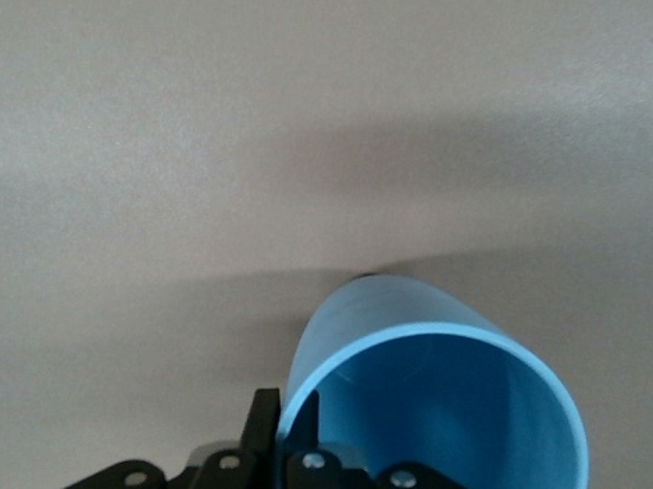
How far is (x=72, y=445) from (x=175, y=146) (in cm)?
13.8

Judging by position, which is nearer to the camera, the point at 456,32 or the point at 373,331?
the point at 373,331

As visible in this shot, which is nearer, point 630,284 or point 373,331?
point 373,331

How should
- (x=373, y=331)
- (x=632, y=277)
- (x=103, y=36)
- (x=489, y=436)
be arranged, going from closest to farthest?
(x=373, y=331), (x=489, y=436), (x=103, y=36), (x=632, y=277)

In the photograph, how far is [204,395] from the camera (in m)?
0.231

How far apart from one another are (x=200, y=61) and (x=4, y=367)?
15.3 centimetres

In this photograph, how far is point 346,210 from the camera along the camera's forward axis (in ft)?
0.720

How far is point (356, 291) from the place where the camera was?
0.654 feet

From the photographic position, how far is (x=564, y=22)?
0.688ft

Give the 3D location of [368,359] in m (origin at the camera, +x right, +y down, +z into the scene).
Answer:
(0.018, 0.049, 0.230)

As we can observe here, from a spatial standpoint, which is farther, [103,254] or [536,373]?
[103,254]

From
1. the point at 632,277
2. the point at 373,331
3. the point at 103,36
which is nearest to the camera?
the point at 373,331

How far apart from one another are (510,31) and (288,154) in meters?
0.100

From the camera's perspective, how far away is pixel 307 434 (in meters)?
0.135

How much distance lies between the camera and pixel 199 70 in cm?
20.9

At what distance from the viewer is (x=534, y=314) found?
22.9 cm

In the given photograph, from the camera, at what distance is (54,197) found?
0.215 metres

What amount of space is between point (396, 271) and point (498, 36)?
0.331ft

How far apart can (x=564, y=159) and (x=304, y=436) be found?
156mm

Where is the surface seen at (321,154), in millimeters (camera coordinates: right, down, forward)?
(-2, -36, 215)

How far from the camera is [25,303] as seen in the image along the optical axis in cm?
22.2

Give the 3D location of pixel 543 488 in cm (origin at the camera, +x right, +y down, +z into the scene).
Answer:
(5.9, 6.6, 14.7)

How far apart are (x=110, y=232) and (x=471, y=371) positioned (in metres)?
0.152
